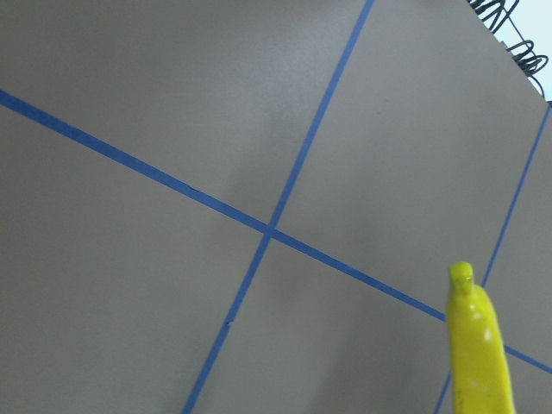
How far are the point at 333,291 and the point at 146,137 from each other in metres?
0.27

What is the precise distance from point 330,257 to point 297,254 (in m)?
0.05

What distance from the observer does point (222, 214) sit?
395 mm

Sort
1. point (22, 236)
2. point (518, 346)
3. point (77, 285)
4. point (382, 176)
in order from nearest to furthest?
point (22, 236), point (77, 285), point (382, 176), point (518, 346)

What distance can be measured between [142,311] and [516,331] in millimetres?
635

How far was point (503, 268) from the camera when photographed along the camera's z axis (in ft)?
2.13

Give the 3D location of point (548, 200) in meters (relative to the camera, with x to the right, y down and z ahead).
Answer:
(0.477, -0.014, 0.697)

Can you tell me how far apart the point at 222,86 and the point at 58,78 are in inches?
5.49

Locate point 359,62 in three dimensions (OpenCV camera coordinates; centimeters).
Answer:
(9.6, -16.8, 46.1)

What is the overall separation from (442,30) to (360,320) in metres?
0.39

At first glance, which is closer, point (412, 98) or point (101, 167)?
point (101, 167)

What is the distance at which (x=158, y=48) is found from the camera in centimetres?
35.0

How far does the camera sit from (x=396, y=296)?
530 millimetres

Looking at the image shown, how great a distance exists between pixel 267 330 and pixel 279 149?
0.642 ft

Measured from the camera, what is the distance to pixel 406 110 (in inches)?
19.92

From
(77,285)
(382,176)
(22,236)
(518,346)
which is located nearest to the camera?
(22,236)

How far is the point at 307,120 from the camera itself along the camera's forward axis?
43.4cm

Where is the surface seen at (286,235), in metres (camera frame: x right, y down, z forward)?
(0.012, 0.029, 0.435)

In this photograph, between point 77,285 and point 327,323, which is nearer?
point 77,285

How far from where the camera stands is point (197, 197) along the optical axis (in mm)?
381

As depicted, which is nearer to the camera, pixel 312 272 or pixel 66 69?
pixel 66 69

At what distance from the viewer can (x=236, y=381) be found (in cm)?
42.2

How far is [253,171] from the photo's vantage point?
1.337 feet
